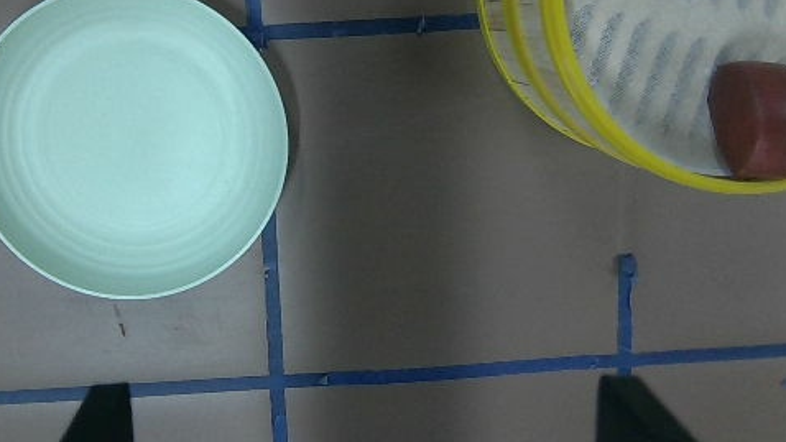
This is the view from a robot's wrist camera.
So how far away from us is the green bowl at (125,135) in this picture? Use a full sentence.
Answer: The camera sees the green bowl at (125,135) at a depth of 19.5 inches.
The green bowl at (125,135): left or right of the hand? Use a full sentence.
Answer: Relative to the end effector, the green bowl at (125,135) falls on the left.
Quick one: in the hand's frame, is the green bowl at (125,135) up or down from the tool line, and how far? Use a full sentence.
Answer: Viewed through the wrist-mounted camera, the green bowl at (125,135) is displaced vertically from the gripper's boresight by 0.6 inches up.
